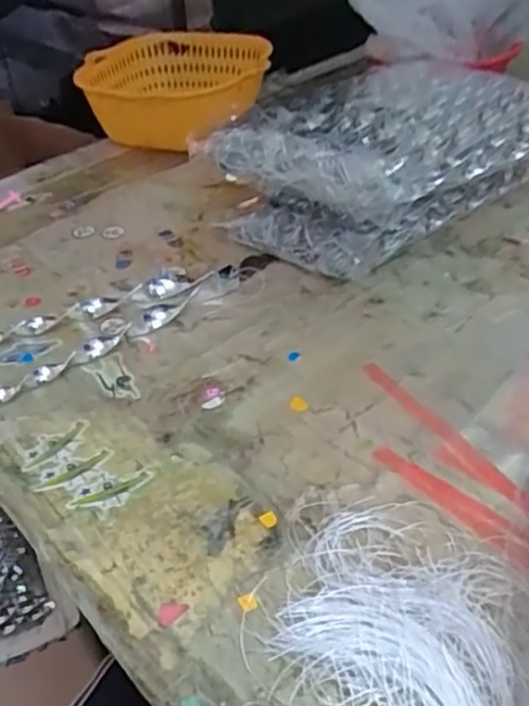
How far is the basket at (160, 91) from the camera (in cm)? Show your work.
Edge pixels: (72, 76), (263, 76)
True span ≈ 25.8 cm
Span in pixels = 263 − 72 = 191 px
Focal length ≈ 680 px
Depth = focal length × true span ÷ span in pixels = 680 × 25.8 ÷ 191 = 91.9 cm
